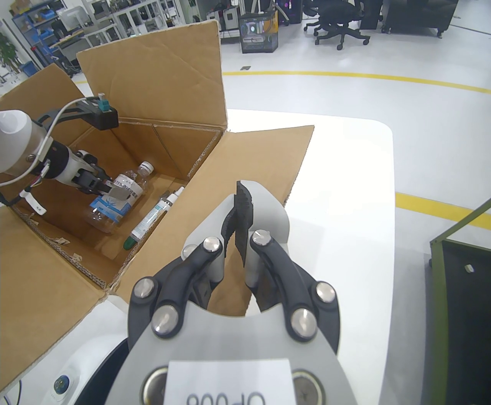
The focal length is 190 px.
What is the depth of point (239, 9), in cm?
256.9
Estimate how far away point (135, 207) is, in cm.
42.8
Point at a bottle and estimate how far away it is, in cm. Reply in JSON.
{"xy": [106, 211], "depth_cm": 37.0}
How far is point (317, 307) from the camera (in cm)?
6.3
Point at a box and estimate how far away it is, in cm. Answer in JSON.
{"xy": [258, 28], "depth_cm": 231.9}
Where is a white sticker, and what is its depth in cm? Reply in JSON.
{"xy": [254, 381], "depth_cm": 4.5}
